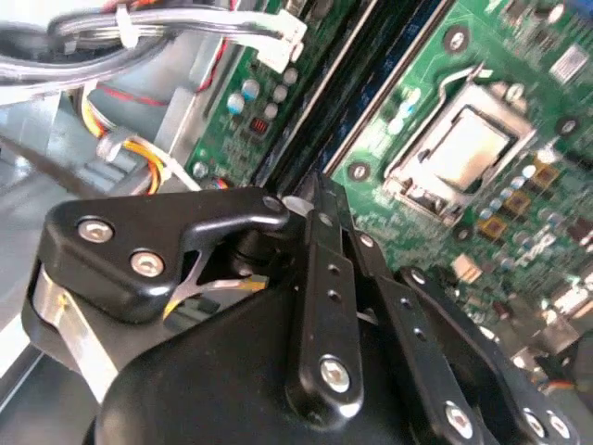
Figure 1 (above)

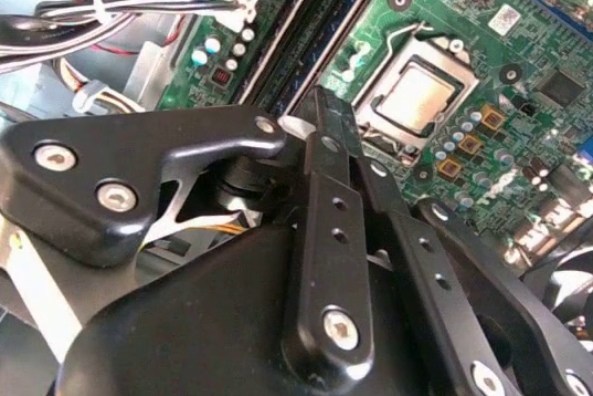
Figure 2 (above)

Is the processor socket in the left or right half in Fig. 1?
right
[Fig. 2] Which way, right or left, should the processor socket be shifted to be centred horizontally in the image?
left
